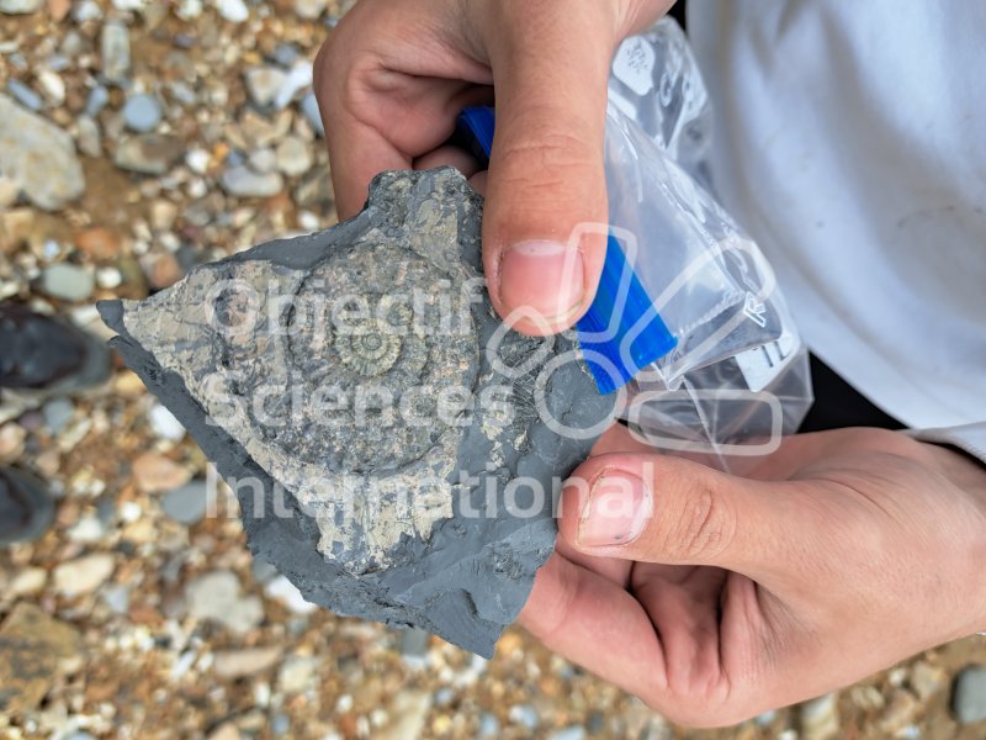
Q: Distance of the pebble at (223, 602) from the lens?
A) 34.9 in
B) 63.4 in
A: A) 34.9 in
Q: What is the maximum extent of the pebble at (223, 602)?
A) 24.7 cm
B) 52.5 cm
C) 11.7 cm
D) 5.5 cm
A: D) 5.5 cm
